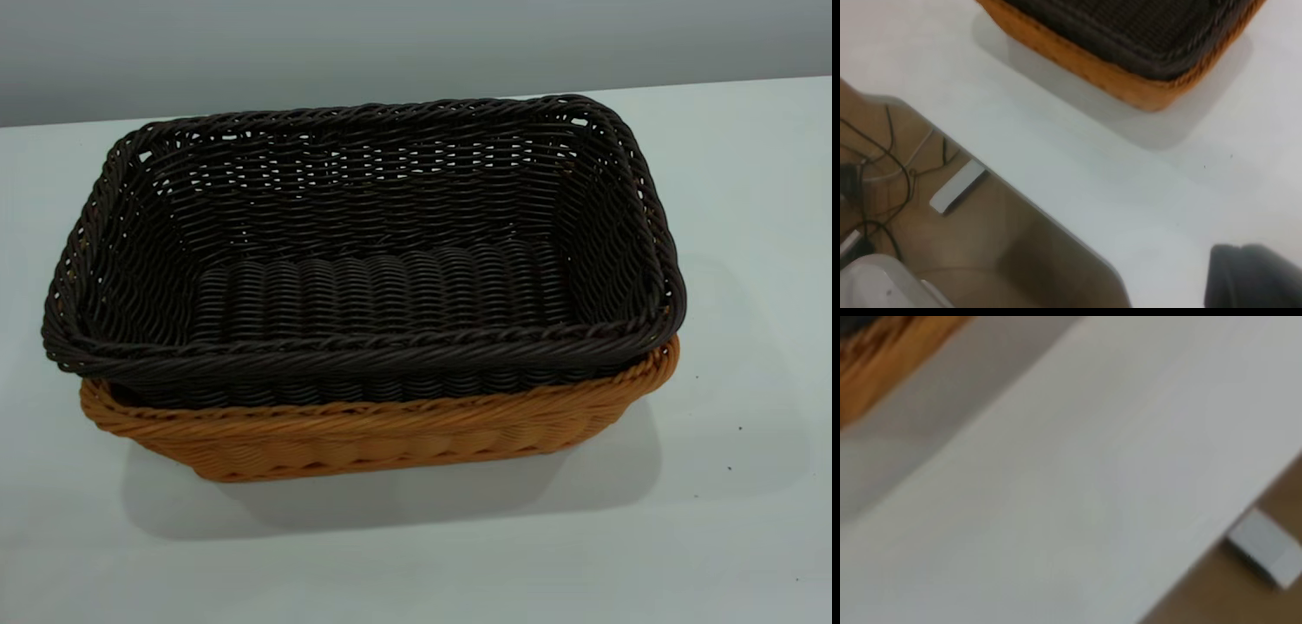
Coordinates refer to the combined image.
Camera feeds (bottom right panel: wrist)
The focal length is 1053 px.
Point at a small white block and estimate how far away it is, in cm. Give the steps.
Pixel: (1266, 550)
Edge pixels: (1253, 566), (1285, 530)
Apparent span = sqrt((1285 - 1253)^2 + (566 - 530)^2) = 48 px
True span ≈ 7.2 cm
Depth = focal length * true span / apparent span = 1053 * 7.2 / 48 = 158.0 cm
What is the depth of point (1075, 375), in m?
0.52
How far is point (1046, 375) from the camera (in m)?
0.52
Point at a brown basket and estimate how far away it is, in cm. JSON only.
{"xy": [847, 385], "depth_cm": 38.7}
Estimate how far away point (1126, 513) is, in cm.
48.5
